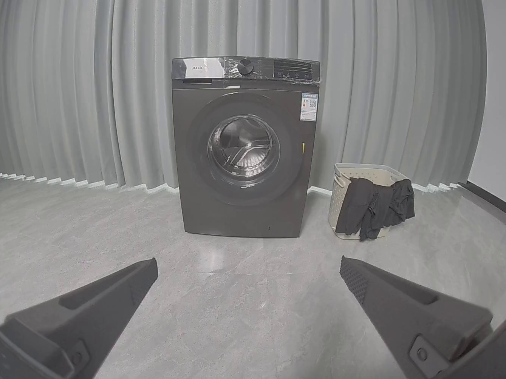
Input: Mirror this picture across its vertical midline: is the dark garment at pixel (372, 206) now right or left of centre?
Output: left
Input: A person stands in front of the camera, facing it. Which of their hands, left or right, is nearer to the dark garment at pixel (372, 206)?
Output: left
